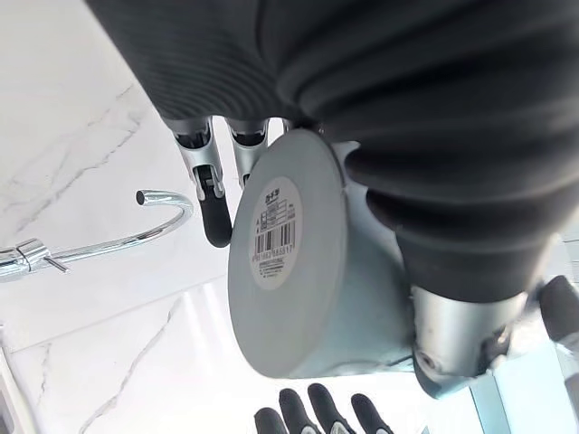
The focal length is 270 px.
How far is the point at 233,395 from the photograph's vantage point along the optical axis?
1.995ft

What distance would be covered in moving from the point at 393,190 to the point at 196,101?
0.069 metres

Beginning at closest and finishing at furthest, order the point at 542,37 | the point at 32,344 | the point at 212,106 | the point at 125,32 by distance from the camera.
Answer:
the point at 542,37 → the point at 125,32 → the point at 212,106 → the point at 32,344

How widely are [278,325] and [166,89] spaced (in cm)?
8.2

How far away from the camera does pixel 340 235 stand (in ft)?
0.249

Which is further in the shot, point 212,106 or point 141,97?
point 141,97

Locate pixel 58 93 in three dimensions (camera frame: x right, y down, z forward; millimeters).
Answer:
(-442, -240, 504)

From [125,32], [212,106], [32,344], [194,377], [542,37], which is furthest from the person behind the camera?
[194,377]

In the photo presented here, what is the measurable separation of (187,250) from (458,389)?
0.588 meters

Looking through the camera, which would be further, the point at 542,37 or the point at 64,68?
the point at 64,68

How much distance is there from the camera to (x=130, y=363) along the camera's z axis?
505 millimetres

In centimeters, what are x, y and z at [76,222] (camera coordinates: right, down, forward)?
(-39.4, -0.2, 48.9)

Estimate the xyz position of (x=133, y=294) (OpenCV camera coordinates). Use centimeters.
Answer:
(-31.4, 13.5, 52.6)

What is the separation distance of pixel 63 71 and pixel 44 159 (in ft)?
0.586

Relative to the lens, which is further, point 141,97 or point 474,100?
point 141,97

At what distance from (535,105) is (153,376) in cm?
65.1

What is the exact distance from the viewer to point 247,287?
116 millimetres

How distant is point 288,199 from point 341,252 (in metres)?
0.035

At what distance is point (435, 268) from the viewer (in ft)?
0.220

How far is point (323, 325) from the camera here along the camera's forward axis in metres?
0.076

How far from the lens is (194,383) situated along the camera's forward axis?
56.6cm

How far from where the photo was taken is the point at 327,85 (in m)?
0.060

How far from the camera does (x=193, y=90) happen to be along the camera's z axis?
0.274 ft
